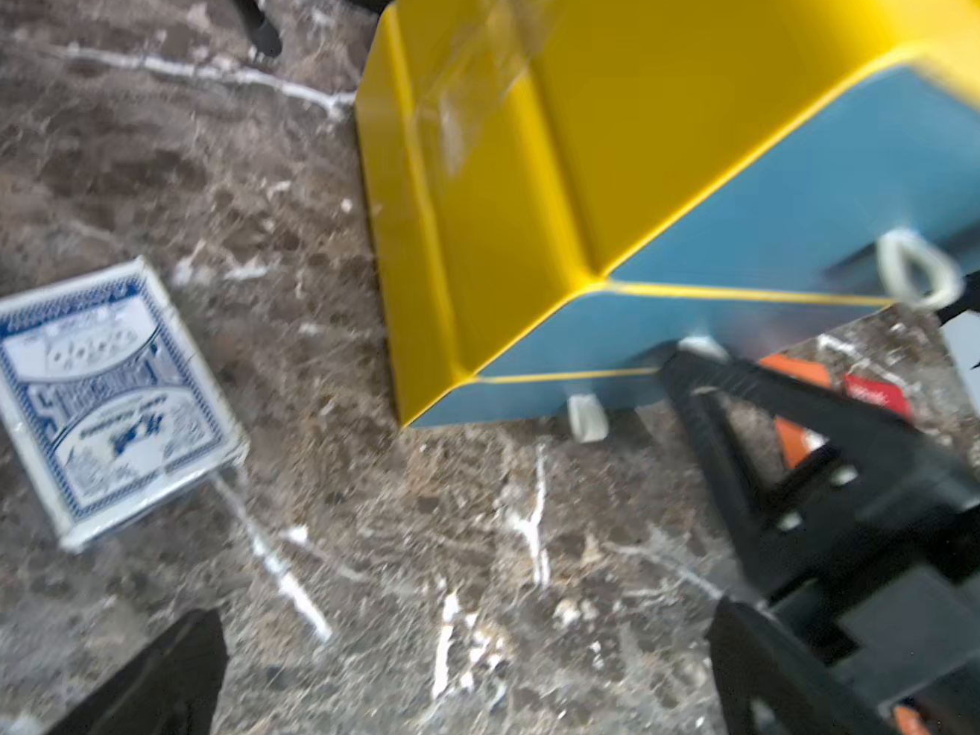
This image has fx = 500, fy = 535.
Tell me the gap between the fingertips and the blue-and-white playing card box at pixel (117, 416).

Estimated at 16.4 cm.

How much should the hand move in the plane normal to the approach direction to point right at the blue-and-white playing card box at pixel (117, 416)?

Go 13.1 cm to the left and 2.2 cm down.

